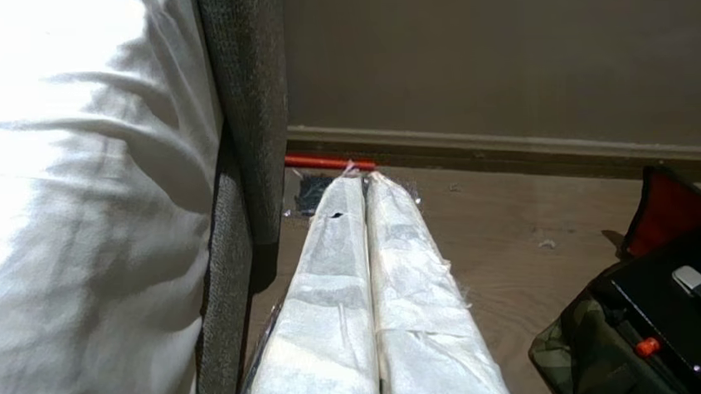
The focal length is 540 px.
The surface at (272, 47) vs the surface at (688, 71): is the first one nearer the camera? (Y/N)

Y.

What is the depth value of the surface at (84, 129) in meters?

0.255

Camera-to-surface at (41, 266) range in meters?

0.208

Which is closer: the surface at (138, 153), the surface at (246, 338)?

surface at (138, 153)

Kindly provide the distance between the surface at (138, 153) and the surface at (129, 261). Give it in meters.

0.061

What's the camera depth reading for the surface at (129, 261) in meters?

0.280

How far off is the surface at (246, 338) from the surface at (84, 129) in meters?

0.546

